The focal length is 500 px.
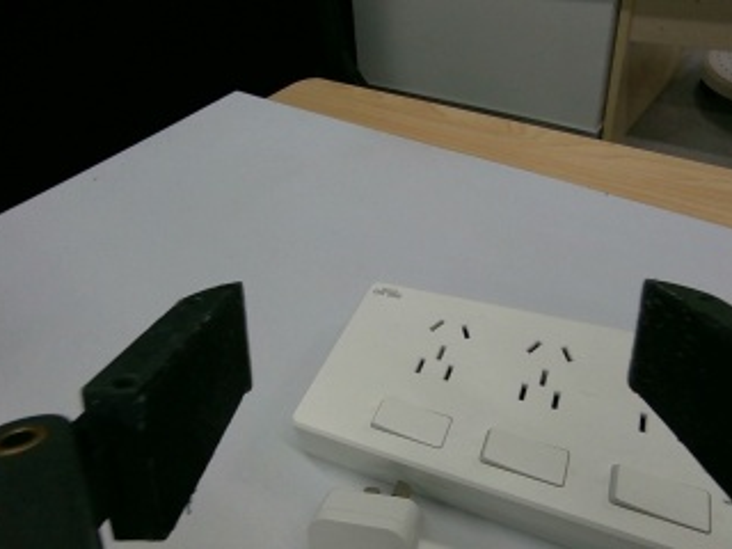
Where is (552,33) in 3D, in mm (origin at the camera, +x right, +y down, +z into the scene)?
(489, -633, 1267)

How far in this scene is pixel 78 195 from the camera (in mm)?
434

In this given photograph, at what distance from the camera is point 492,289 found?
10.62 inches

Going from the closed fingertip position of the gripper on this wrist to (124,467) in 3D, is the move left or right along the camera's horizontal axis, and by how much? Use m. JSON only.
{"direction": "left", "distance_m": 0.048}

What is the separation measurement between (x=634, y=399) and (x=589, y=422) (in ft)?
0.07

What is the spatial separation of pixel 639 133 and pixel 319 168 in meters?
1.37

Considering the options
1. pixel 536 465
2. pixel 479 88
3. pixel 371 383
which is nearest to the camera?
pixel 536 465

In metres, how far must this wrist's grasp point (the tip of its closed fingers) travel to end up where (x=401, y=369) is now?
0.11

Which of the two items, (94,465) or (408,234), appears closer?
(94,465)

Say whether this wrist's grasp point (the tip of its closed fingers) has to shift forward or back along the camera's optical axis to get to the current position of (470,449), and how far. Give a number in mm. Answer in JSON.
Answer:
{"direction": "forward", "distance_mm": 68}

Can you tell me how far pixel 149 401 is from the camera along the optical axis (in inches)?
2.64

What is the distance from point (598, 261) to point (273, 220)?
0.21 m

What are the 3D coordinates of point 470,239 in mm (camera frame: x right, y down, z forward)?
(65, -22, 304)

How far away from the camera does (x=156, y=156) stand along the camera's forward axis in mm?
462

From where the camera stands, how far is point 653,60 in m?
1.40

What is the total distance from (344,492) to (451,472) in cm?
3.8

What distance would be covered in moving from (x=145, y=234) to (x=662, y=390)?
356mm

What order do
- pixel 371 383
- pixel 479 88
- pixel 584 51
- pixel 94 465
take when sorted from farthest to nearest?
1. pixel 479 88
2. pixel 584 51
3. pixel 371 383
4. pixel 94 465

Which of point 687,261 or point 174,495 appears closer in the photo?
point 174,495

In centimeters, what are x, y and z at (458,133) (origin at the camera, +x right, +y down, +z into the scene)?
(8.3, -12.5, 43.9)

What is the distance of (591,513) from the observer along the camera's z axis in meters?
0.16

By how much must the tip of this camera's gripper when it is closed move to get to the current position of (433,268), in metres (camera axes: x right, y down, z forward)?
(0.024, -0.010, 0.178)

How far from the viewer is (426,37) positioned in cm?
148.9

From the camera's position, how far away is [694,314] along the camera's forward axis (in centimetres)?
8.4

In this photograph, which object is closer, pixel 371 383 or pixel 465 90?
pixel 371 383

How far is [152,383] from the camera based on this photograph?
0.223 feet

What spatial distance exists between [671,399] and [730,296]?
7.55 inches
